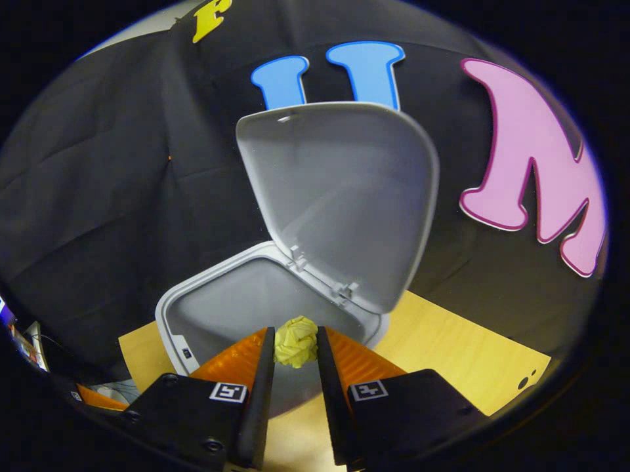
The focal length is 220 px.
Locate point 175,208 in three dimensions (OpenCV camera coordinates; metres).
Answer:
(-0.416, -0.098, 0.523)

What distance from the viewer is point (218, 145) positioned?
437mm

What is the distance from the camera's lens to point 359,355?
0.098 metres

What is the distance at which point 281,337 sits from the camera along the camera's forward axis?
0.395 feet

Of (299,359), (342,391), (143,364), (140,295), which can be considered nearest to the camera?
(342,391)

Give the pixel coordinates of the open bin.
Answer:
(231, 308)

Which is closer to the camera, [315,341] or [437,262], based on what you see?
[315,341]

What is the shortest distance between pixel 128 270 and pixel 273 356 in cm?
61.9

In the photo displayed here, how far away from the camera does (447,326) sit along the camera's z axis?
1.638 feet

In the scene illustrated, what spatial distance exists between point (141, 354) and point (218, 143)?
2.235ft

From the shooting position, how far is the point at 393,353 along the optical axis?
445mm

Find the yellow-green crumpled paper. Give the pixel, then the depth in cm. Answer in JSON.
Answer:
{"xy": [295, 342], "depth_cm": 11.7}

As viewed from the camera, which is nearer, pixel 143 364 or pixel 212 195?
pixel 143 364

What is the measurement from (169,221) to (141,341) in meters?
0.429

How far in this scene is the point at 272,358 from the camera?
10.2cm

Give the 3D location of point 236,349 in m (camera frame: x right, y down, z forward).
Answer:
(-0.044, 0.077, 0.100)

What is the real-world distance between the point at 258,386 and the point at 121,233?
23.53 inches

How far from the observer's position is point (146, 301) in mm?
491

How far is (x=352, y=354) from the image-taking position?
0.329ft
